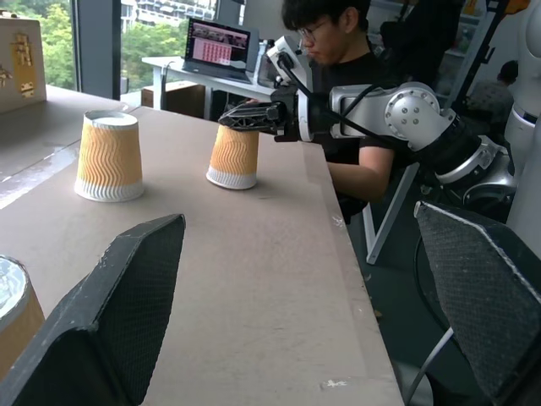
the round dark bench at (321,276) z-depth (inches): not in view
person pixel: (339,51)
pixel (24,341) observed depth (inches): 5.8
